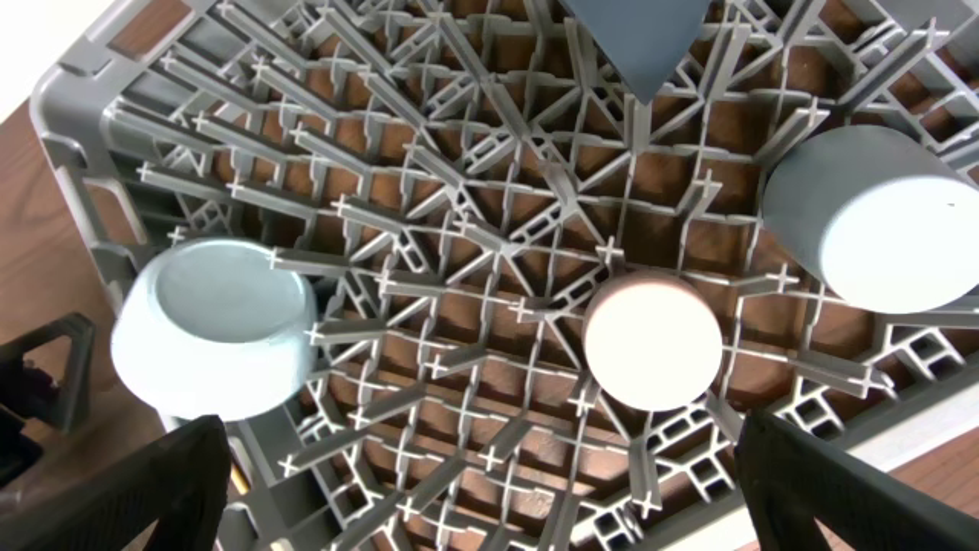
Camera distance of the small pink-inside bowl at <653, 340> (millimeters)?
Around 213 mm.

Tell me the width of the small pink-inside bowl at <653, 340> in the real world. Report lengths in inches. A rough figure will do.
Around 2 in.

